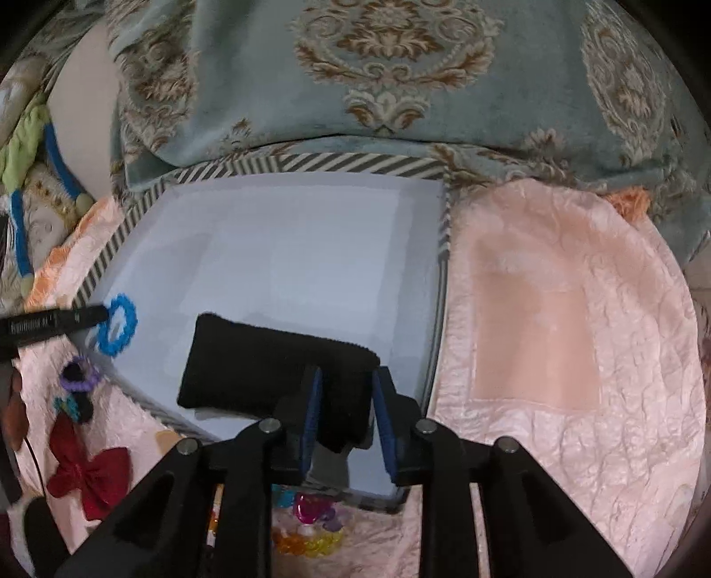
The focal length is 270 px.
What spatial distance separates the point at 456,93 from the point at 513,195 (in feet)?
0.372

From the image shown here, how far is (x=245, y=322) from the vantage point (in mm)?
170

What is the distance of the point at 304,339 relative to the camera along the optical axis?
0.417 feet

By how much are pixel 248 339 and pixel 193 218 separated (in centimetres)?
19.3

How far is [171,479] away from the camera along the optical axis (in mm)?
52

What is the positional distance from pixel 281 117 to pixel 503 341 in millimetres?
285

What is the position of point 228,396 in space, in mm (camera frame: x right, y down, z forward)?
(-55, 45, 118)

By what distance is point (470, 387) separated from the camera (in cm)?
12.7

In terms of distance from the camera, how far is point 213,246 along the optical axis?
216 millimetres

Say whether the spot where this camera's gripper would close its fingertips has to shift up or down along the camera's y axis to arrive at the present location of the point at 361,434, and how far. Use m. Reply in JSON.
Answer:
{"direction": "down", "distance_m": 0.019}

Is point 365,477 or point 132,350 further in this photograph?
point 132,350

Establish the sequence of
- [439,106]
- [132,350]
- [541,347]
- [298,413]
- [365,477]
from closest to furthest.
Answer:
[298,413], [365,477], [541,347], [132,350], [439,106]

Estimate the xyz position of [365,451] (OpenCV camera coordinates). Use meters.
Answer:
(0.010, 0.067, 0.112)

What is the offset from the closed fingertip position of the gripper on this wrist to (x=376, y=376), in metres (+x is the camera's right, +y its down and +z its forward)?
(0.013, -0.006, -0.017)

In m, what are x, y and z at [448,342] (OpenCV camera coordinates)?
(0.059, 0.022, 0.144)

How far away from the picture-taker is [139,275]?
21.7 centimetres

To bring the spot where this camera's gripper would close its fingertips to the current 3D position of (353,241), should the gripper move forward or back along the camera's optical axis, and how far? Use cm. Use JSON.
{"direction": "forward", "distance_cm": 6.3}

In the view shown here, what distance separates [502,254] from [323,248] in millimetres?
130

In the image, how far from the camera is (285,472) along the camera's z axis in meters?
0.064

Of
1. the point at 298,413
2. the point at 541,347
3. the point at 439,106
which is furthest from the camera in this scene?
the point at 439,106

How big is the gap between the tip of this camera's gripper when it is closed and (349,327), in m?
0.036

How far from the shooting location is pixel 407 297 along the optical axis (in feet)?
0.527

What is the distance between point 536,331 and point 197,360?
195 millimetres

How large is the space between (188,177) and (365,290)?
0.258 m

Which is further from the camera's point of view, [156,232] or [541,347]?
[156,232]

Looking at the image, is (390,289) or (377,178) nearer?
(390,289)

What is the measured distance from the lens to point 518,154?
19.4 cm
